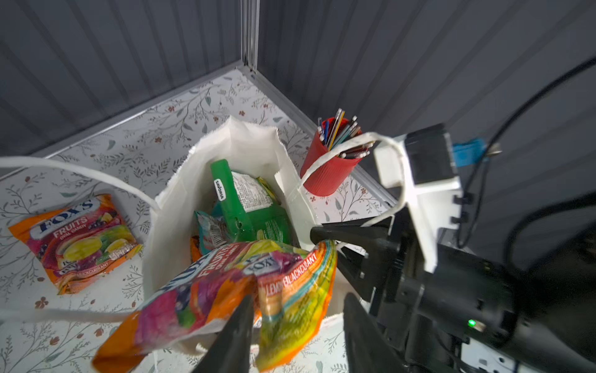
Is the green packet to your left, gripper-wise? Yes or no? yes
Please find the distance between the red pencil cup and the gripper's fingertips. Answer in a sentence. The distance separating the red pencil cup from the fingertips is 0.371m.
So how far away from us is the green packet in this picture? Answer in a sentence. The green packet lies at roughly 0.245m from the camera.
